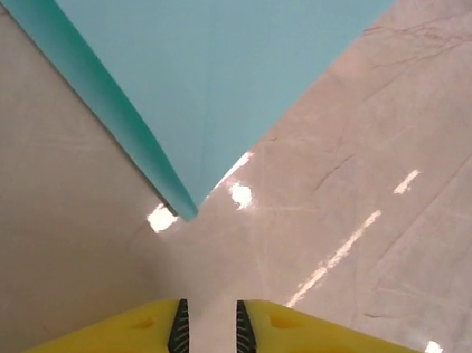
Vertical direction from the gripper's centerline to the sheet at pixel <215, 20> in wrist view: up
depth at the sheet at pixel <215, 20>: 9.9 centimetres
